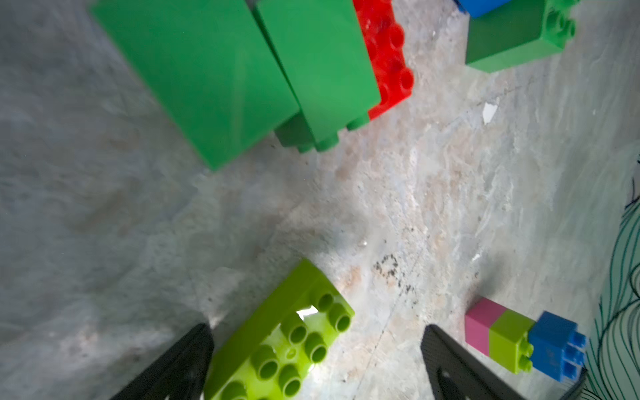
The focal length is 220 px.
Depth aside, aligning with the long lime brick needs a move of 12mm left and 1mm down.
